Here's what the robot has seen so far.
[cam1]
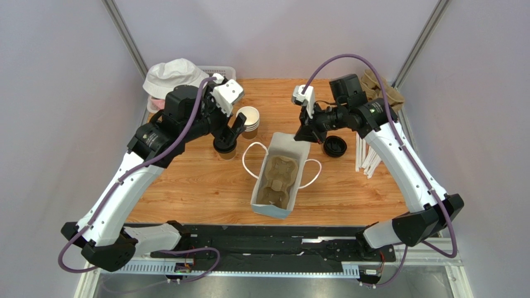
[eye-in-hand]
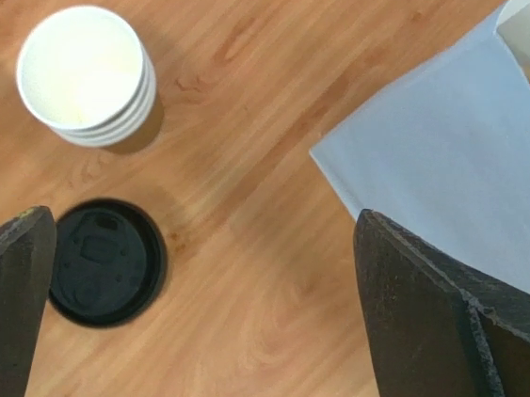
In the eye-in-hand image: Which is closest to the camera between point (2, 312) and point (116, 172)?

point (2, 312)

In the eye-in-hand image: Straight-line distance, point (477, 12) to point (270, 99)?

18.7cm

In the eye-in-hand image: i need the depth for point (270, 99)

52.0cm

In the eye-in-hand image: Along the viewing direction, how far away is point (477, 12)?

52.1cm

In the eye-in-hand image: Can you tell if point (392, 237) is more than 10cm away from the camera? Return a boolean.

true

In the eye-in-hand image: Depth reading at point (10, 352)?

11.5cm

